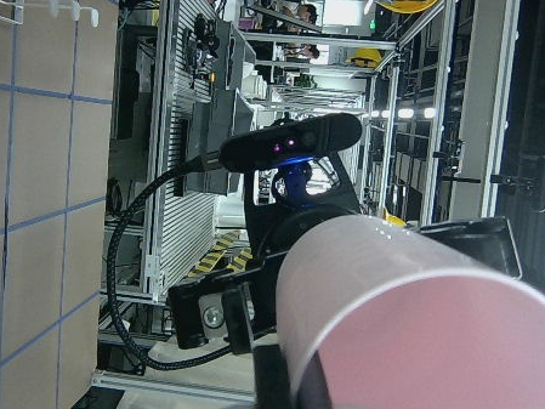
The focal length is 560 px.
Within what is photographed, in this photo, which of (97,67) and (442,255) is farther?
(97,67)

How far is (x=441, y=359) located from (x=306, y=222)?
0.127 metres

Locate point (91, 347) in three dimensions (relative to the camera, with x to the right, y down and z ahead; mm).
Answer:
(-460, 364, 1426)

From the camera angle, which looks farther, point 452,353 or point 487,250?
point 487,250

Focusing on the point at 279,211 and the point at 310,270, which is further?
the point at 279,211

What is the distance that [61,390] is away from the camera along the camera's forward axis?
125.7 centimetres

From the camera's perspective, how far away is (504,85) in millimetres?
1456

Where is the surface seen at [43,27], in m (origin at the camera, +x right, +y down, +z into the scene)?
(-0.412, -0.319, 0.979)

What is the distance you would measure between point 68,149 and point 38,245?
0.211 meters

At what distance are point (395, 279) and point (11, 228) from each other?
95.7 cm

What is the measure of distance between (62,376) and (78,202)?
394 mm

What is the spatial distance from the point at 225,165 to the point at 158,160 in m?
1.675

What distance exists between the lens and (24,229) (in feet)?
3.289

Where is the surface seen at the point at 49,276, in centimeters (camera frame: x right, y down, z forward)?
(-45.2, 14.5, 112.4)

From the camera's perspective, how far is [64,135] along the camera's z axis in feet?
3.690

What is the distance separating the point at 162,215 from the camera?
2024 mm

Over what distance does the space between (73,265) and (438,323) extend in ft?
3.828

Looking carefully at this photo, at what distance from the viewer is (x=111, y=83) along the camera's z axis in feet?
4.418

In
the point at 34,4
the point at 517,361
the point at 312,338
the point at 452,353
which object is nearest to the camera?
the point at 312,338

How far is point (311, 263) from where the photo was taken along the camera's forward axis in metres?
0.171

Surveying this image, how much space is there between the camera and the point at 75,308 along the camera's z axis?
50.53 inches

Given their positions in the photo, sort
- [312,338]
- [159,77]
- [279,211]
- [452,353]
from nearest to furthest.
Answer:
[312,338]
[452,353]
[279,211]
[159,77]

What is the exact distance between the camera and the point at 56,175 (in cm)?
110.8
